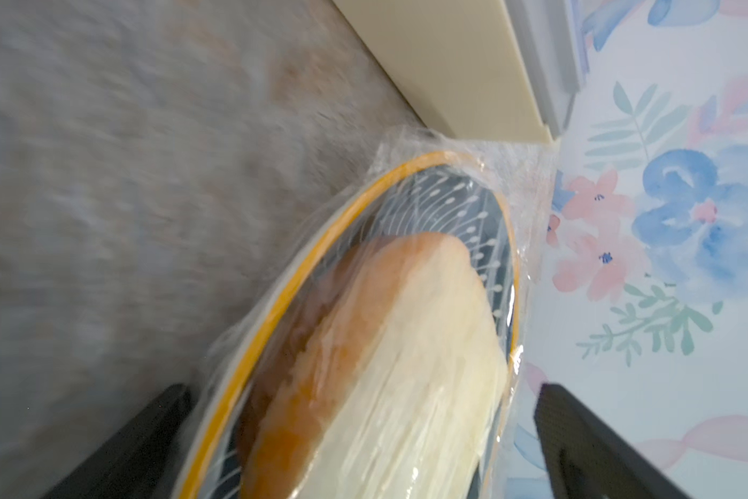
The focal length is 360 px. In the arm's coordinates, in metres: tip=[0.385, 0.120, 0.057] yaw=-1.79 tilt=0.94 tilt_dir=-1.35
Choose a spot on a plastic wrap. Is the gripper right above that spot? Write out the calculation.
Plastic wrap: pixel (350, 413)
Spot straight below the gripper: (375, 403)
Error right in the picture ≈ -0.007 m
Error up in the picture ≈ 0.000 m
Picture right, in the arm's axes = (cos(yaw), sin(yaw)) = (cos(-1.79), sin(-1.79)) = (-0.217, -0.976)
Picture up, in the arm's axes = (-sin(yaw), cos(yaw)) = (0.976, -0.217)
Move = error right × picture right + error up × picture up = -0.007 × (-0.217, -0.976) + 0.000 × (0.976, -0.217) = (0.002, 0.007) m
New position = tip + move = (0.385, 0.120) + (0.002, 0.007) = (0.387, 0.127) m
Distance to move = √(0.002² + 0.007²) = 0.007 m
Lined up (within 0.02 m)? 0.007 < 0.02, so yes
